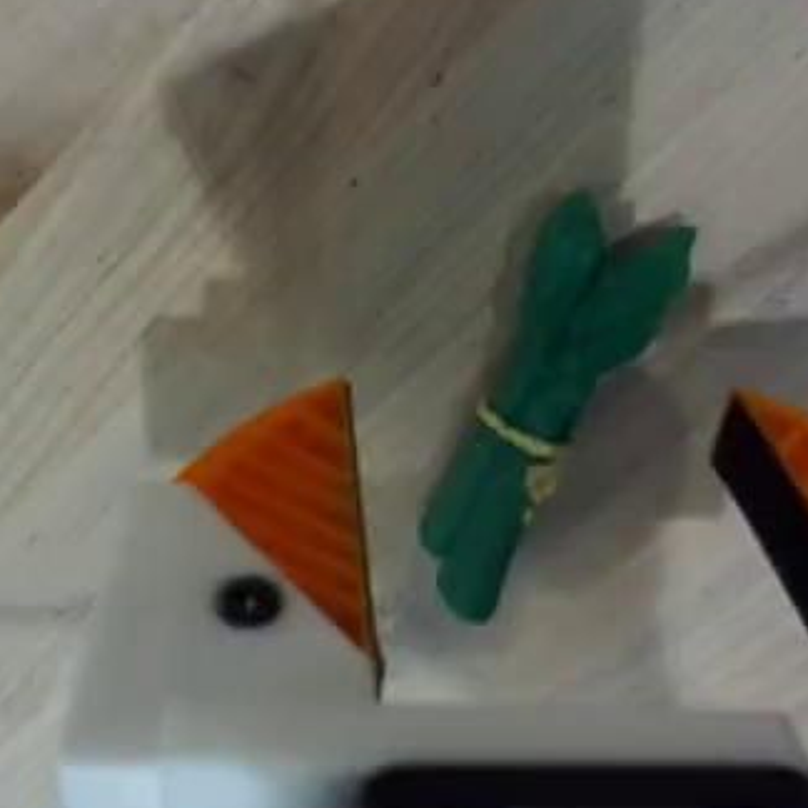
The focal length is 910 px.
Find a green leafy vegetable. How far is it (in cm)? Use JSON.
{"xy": [549, 402], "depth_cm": 20.0}
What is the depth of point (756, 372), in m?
0.225
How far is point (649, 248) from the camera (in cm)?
18.5
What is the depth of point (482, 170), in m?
0.198
